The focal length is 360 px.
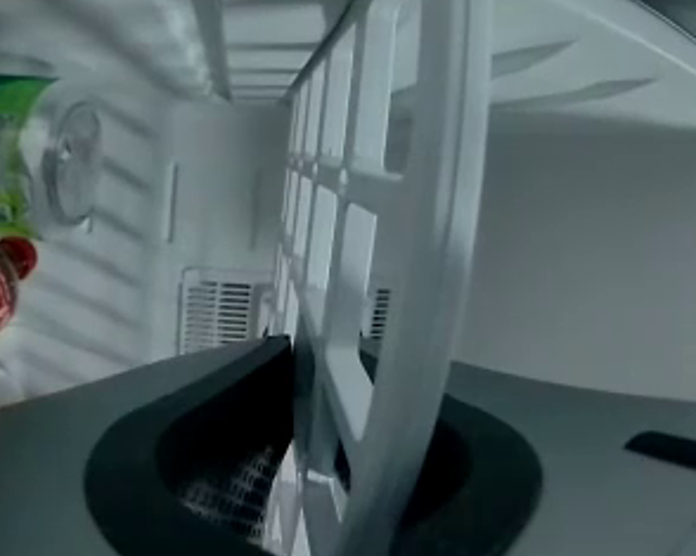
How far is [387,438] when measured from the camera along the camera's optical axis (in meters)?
0.061

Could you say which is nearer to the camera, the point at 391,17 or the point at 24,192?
the point at 391,17

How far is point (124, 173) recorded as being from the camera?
214 millimetres

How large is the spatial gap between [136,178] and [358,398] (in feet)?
0.732

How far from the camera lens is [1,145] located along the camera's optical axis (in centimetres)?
7.7

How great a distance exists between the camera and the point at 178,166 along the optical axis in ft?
0.740

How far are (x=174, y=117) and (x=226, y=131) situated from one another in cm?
3.9

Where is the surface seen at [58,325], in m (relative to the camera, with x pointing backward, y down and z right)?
(-0.236, 0.052, -0.220)

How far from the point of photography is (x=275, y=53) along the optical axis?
0.109m

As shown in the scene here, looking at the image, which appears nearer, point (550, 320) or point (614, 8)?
point (614, 8)

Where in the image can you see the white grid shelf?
(391,143)

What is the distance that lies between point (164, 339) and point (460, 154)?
27.9cm

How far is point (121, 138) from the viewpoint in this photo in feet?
0.668

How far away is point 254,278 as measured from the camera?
26.9 cm

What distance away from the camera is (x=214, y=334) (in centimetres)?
27.6

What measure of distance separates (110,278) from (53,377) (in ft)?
0.358

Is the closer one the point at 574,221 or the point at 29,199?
the point at 29,199

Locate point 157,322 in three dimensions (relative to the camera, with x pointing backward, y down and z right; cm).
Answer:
(-26.0, 4.1, -14.3)
